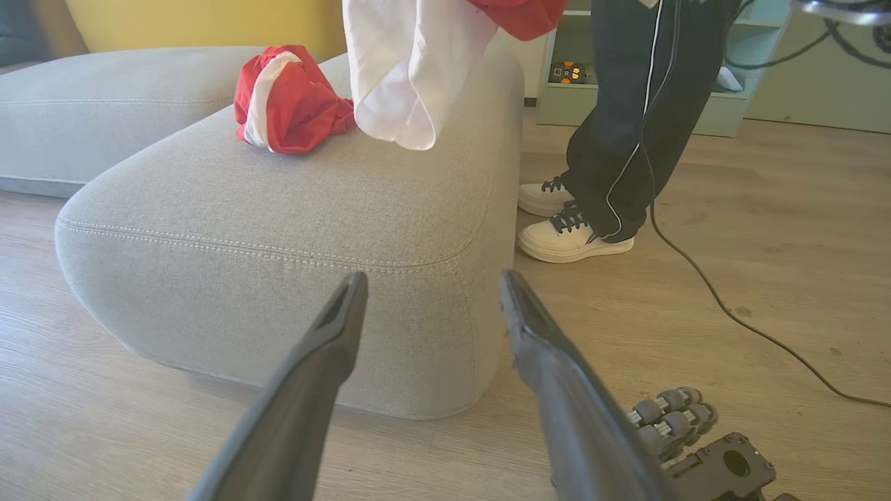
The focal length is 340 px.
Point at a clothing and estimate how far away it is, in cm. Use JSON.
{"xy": [608, 181], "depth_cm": 69.5}
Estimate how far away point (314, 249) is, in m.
0.316
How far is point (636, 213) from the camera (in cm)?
72.8
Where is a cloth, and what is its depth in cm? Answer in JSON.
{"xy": [292, 110], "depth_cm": 36.1}
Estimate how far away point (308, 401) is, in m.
0.067
